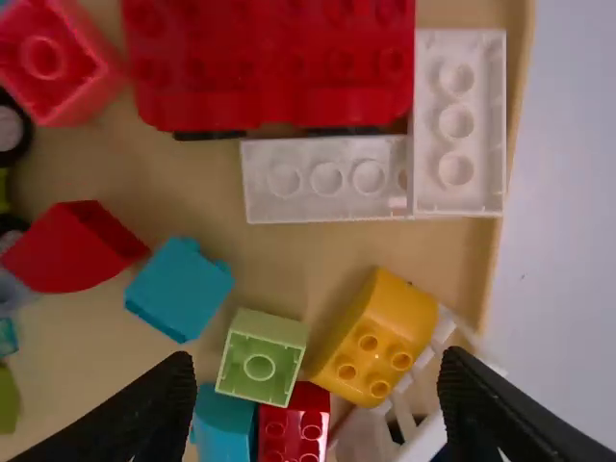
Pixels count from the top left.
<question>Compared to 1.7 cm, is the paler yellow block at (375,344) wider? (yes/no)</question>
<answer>Yes</answer>
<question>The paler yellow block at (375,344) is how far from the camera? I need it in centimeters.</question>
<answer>Looks like 15 cm.</answer>
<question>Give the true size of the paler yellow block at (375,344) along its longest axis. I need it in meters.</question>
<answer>It's 0.06 m long.</answer>
